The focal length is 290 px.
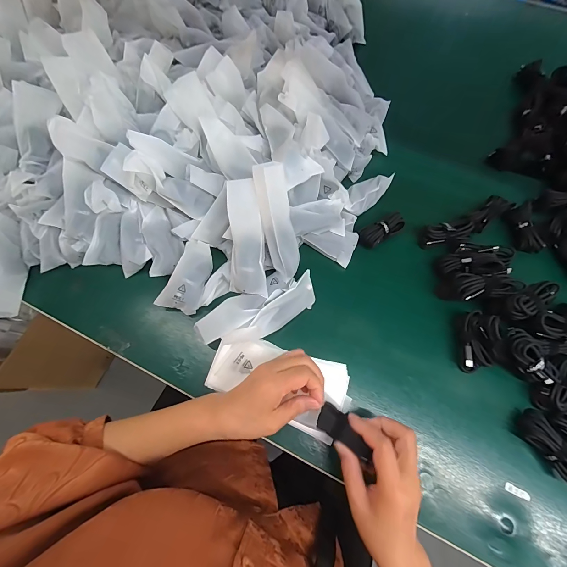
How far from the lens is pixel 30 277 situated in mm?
440

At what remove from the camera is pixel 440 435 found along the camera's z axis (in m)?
0.370

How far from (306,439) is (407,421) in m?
0.131

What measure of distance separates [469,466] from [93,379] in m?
1.174

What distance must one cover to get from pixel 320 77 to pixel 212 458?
59.3cm

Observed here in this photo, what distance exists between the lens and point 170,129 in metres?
0.438

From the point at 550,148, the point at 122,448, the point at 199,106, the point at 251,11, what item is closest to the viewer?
the point at 122,448

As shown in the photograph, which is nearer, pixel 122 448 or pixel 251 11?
pixel 122 448

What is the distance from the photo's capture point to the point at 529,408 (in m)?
0.376

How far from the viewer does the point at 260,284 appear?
1.300 ft

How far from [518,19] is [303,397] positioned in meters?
0.841

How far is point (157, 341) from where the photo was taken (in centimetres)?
42.1

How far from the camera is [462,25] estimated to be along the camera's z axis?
609 millimetres

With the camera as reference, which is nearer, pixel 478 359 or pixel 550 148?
pixel 478 359

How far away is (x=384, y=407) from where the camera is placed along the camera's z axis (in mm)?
383

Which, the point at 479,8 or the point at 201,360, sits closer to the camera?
the point at 201,360

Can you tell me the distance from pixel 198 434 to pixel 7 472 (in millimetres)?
163

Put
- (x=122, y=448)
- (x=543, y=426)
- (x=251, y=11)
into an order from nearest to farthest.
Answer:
1. (x=122, y=448)
2. (x=543, y=426)
3. (x=251, y=11)

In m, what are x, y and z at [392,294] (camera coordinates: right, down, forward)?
(0.165, 0.017, 0.442)

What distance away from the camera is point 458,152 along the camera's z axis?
20.94 inches

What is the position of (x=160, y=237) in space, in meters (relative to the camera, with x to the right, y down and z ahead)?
(-0.185, -0.069, 0.440)

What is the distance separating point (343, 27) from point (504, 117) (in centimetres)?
35.8

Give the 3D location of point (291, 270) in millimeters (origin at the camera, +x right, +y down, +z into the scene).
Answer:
(11, -18, 409)
